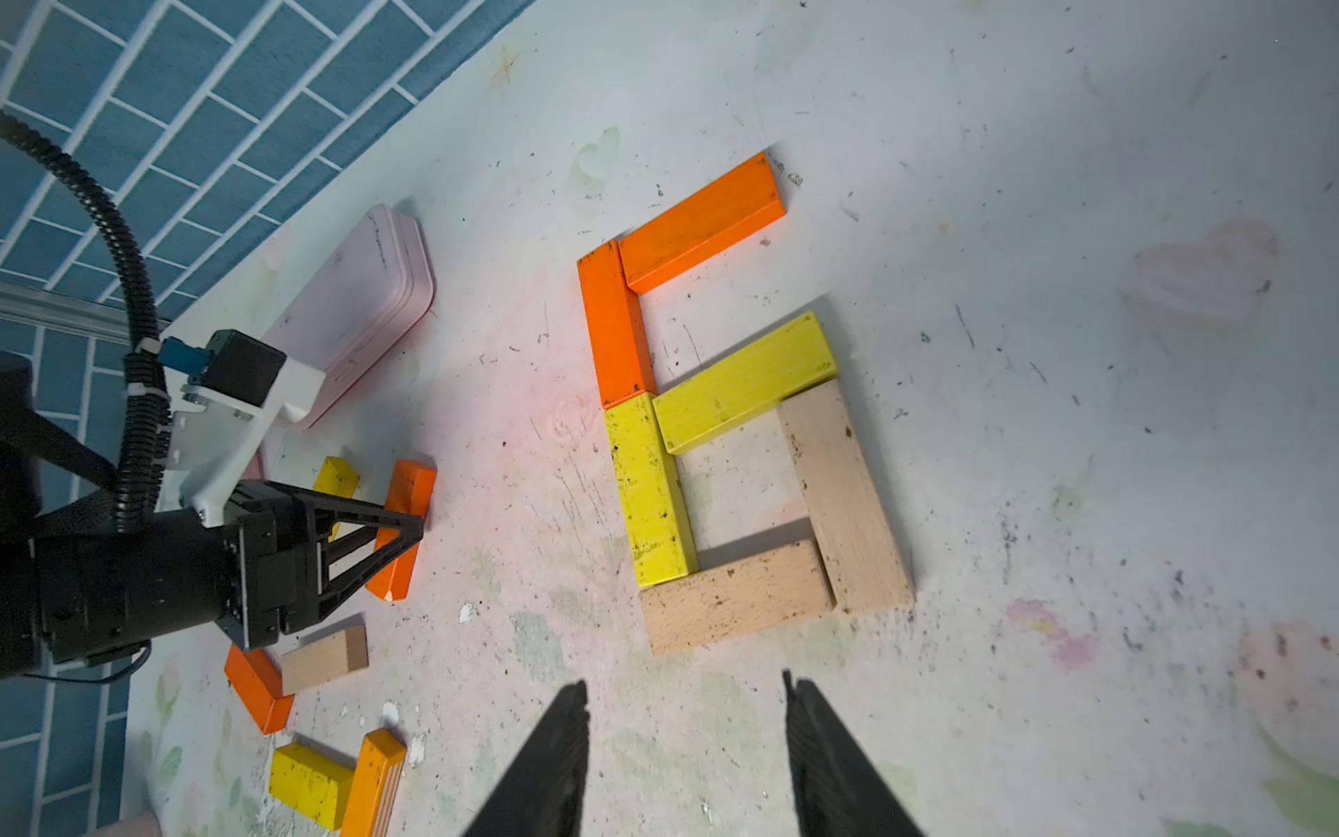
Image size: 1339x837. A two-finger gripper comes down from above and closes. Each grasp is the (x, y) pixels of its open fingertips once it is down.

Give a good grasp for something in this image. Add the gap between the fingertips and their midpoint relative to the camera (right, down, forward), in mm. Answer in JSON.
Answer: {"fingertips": [[692, 341], [724, 485]], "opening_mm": 73, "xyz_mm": [16, -11, 242]}

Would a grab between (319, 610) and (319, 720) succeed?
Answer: Yes

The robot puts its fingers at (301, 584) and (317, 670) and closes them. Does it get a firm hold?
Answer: No

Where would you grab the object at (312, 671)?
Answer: [[326, 625], [330, 697]]

